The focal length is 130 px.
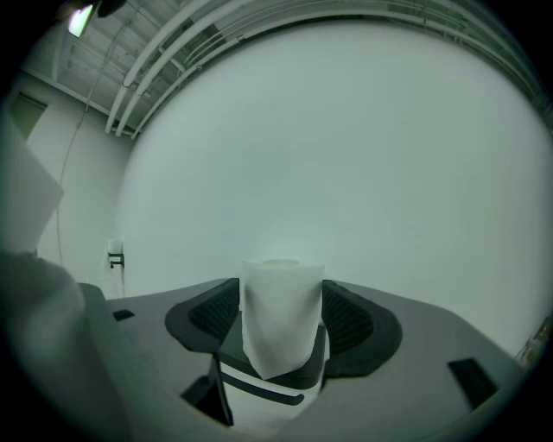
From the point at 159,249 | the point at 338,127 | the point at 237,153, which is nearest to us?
the point at 338,127

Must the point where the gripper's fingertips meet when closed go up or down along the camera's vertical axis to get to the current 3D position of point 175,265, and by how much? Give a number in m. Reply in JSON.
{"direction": "down", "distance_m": 0.060}

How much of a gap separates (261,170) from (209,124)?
0.281m

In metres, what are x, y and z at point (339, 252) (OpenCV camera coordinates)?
(0.076, 0.042, 0.151)

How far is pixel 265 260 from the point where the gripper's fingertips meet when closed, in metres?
0.077

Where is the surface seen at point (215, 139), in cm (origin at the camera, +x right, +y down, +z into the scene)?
(-15.6, -20.0, 28.1)

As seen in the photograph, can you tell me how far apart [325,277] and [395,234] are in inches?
4.08

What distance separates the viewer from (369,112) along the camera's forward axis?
16.0cm

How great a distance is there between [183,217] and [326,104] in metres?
0.388

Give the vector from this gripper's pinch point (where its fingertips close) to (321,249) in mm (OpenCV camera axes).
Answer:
(63, -15, 53)

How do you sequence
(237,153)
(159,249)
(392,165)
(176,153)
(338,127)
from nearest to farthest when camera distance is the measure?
(392,165) < (338,127) < (237,153) < (159,249) < (176,153)

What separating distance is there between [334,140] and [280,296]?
0.716 feet

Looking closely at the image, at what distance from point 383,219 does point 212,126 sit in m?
0.446

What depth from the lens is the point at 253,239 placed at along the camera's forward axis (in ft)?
0.642

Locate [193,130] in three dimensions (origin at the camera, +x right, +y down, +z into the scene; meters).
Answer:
(-0.285, -0.299, 0.347)

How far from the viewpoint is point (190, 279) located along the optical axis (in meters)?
0.236

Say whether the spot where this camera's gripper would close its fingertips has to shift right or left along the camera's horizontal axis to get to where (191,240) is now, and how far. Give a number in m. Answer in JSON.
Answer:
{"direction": "left", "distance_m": 0.178}

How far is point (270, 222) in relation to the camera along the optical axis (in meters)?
0.191

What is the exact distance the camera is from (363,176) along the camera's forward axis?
0.505 ft

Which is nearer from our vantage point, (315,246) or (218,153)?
(315,246)

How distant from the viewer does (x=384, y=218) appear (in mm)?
137

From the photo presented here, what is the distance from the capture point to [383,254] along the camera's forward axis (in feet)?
0.430

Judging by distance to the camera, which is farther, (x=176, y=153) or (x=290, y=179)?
(x=176, y=153)

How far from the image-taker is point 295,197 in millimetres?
184

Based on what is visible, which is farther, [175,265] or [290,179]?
[175,265]

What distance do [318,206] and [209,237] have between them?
0.200m

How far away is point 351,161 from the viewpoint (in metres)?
0.163
